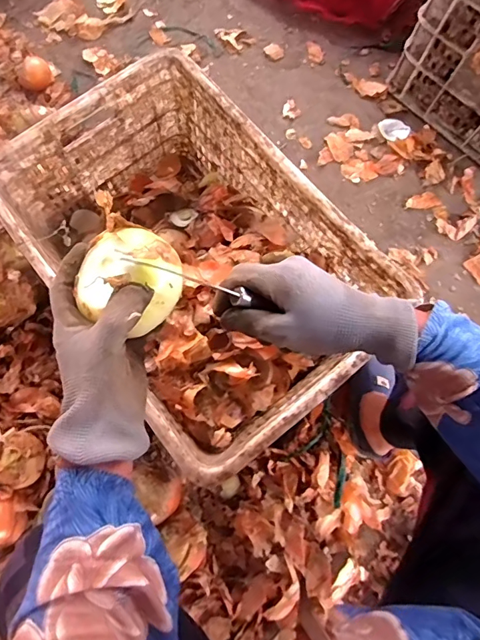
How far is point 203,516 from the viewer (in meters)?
0.728

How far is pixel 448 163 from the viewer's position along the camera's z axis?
35.16 inches

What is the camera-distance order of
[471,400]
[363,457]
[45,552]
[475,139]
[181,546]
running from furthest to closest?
1. [475,139]
2. [363,457]
3. [181,546]
4. [471,400]
5. [45,552]

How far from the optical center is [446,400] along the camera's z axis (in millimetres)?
335

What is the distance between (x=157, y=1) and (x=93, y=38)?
0.185 m

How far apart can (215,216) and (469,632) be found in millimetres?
553

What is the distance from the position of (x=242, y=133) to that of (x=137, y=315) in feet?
1.335

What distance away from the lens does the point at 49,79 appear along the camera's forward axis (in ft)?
2.863

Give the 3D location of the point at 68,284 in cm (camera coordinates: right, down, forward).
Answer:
(-13.8, -3.0, 34.3)

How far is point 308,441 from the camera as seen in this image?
2.406ft

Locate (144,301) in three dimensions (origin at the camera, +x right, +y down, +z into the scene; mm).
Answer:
(-68, -15, 305)

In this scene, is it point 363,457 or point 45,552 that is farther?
point 363,457

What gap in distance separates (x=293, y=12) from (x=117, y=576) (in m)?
1.102

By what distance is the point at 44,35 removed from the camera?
926 millimetres

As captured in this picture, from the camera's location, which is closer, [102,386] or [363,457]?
[102,386]

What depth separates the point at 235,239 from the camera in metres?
0.685

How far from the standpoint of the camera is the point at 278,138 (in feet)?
2.905

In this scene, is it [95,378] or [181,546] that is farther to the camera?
[181,546]

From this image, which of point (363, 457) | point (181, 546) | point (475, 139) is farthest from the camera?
point (475, 139)

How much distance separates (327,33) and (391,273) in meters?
0.708

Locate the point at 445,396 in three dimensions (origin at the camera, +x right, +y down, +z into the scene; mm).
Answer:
(145, 51, 334)

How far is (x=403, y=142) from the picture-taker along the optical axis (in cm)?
87.9

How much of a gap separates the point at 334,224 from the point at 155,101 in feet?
1.211
